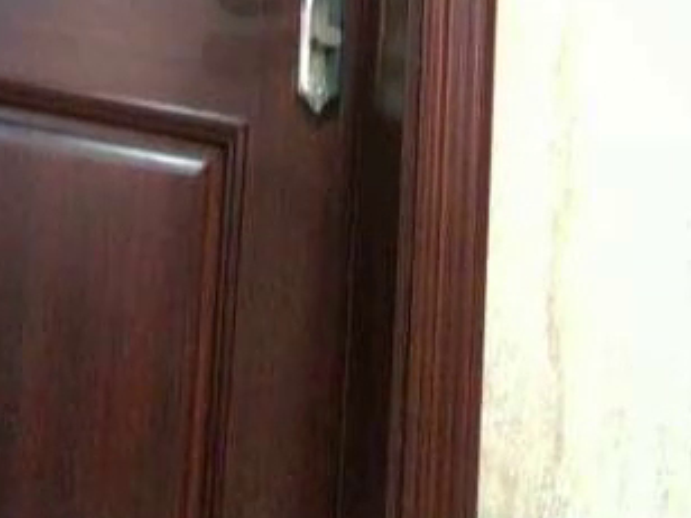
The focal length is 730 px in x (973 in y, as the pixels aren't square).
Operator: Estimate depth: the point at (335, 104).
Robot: 29.2 in.
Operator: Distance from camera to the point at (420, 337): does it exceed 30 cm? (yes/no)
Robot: Yes.
